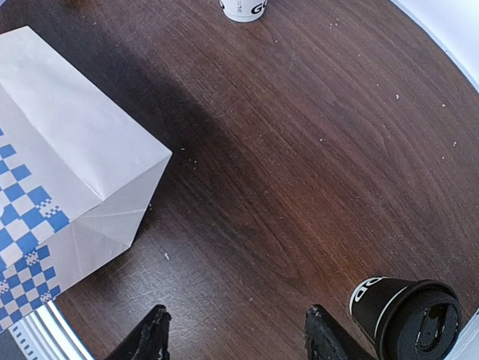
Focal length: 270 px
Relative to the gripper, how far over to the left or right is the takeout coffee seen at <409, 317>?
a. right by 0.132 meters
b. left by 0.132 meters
a. right by 0.132 meters
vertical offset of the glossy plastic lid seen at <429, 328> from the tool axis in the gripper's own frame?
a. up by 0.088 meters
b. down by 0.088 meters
b. down by 0.088 meters
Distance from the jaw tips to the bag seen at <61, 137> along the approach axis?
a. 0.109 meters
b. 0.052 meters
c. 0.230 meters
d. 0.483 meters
a. 0.109 meters
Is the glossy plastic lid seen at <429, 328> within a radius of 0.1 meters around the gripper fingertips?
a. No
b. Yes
a. No
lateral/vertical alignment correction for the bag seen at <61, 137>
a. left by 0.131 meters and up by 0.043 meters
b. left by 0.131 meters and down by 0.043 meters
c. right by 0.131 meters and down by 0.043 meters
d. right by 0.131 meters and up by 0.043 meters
a. left by 0.131 meters and up by 0.043 meters
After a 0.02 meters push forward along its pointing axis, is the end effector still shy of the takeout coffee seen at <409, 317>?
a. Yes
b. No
a. Yes
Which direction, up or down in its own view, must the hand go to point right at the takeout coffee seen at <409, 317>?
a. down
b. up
a. down
